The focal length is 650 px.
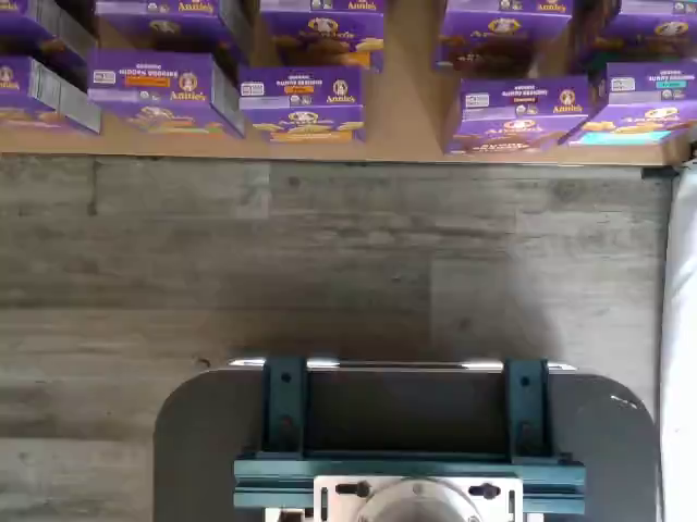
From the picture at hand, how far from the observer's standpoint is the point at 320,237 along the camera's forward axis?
3.273 feet

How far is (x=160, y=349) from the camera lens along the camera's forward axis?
1005mm

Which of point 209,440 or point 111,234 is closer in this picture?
point 209,440

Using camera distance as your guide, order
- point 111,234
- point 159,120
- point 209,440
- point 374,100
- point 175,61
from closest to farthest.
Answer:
1. point 209,440
2. point 175,61
3. point 159,120
4. point 374,100
5. point 111,234

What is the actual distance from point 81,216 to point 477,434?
0.693 m

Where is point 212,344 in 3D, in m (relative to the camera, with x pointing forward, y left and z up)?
(1.003, 0.221, -0.109)

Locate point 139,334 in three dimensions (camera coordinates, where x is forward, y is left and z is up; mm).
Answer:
(1007, 333, -94)

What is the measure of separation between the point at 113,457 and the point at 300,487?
20.35 inches

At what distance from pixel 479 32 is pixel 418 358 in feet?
1.530

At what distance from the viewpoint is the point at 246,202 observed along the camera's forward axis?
1002mm

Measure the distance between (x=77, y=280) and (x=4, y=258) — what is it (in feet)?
0.389

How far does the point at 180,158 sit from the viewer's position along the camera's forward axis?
3.283 feet

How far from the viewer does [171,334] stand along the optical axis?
1.005m

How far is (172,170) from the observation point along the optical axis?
100.6 centimetres

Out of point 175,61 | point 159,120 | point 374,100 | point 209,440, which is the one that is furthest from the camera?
point 374,100

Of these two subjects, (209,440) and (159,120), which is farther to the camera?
(159,120)

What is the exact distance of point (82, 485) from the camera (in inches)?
39.72

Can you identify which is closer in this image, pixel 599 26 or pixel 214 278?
pixel 599 26

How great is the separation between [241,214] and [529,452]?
572 mm

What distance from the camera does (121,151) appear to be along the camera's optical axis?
3.102ft

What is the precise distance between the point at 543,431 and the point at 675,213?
1.615 ft

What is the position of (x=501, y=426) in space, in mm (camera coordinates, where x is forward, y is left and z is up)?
(659, -144, -154)

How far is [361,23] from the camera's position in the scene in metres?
0.782
